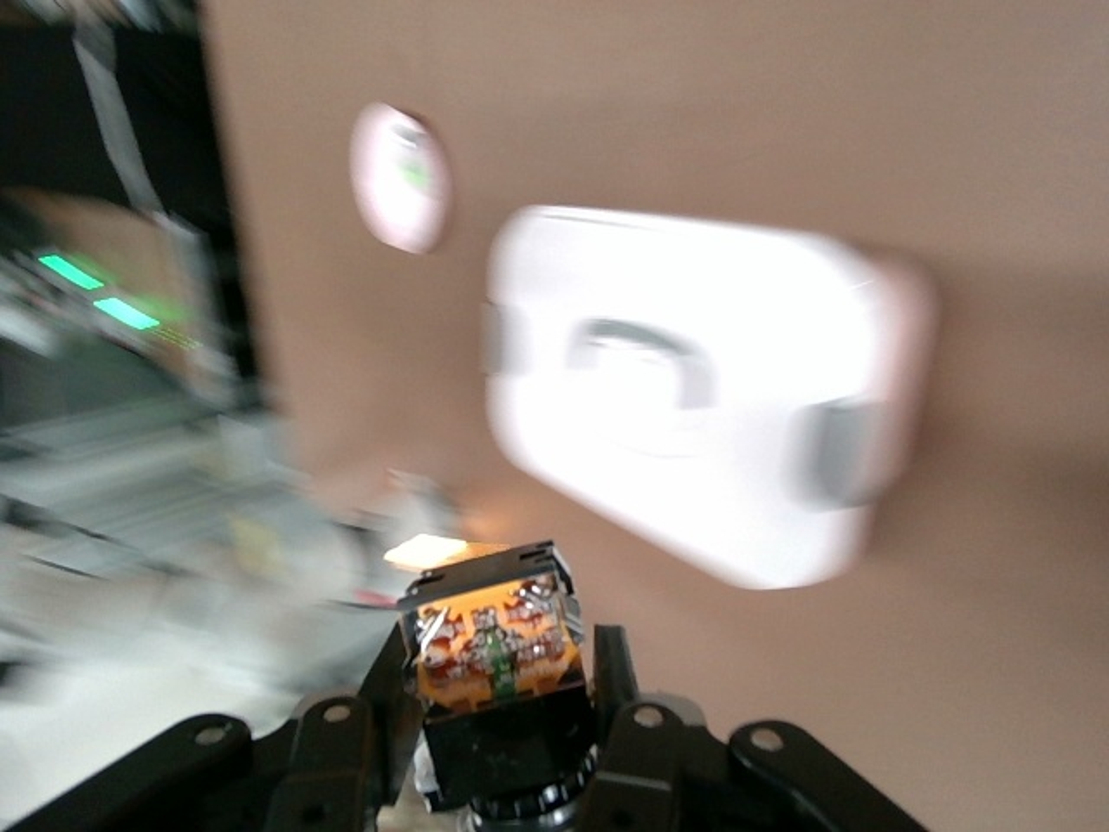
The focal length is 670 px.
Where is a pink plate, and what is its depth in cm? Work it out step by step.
Location: (401, 175)
Opposite edges: (401, 111), (401, 248)
Span in the image = 248 - 111 = 137 px
Actual span ≈ 18.5 cm
Distance from the camera = focal length × actual span / span in the image = 670 × 18.5 / 137 = 90.5 cm
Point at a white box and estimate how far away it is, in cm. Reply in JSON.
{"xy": [693, 390], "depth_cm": 44.8}
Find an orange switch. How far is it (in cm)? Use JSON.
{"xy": [494, 645], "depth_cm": 13.3}
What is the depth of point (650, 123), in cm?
61.0
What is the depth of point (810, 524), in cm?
41.2
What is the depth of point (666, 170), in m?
0.611
